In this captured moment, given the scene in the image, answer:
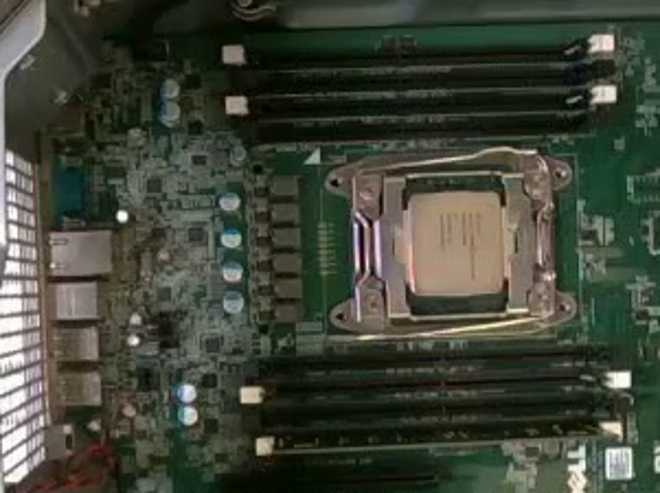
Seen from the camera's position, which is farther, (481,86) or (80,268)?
(481,86)

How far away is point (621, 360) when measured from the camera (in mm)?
369

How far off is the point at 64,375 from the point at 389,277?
13.7 centimetres

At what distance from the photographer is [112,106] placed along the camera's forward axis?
0.356 m

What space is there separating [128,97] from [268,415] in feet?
0.471

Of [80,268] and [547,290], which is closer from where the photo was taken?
[80,268]

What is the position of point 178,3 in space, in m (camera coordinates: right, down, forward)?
(-0.055, -0.088, 0.315)

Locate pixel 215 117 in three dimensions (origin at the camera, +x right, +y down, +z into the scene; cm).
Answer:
(-4.8, -5.3, 35.9)

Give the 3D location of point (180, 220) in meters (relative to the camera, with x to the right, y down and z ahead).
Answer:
(-0.062, -0.011, 0.356)

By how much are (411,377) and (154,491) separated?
117mm

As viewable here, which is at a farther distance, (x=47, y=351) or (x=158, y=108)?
(x=158, y=108)

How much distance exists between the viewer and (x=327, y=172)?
36.3 centimetres

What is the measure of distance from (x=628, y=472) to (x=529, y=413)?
0.164ft

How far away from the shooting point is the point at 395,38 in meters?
0.368

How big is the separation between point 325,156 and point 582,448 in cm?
16.2

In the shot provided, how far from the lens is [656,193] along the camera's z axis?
37.5cm

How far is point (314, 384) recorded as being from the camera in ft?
1.159

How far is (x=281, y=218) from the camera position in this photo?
0.354m

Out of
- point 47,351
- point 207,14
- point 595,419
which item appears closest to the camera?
point 47,351

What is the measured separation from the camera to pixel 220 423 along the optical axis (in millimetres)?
353

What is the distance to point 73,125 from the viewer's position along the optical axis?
334 mm

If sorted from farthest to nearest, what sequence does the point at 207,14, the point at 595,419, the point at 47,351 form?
the point at 595,419, the point at 207,14, the point at 47,351

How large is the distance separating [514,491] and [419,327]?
80mm
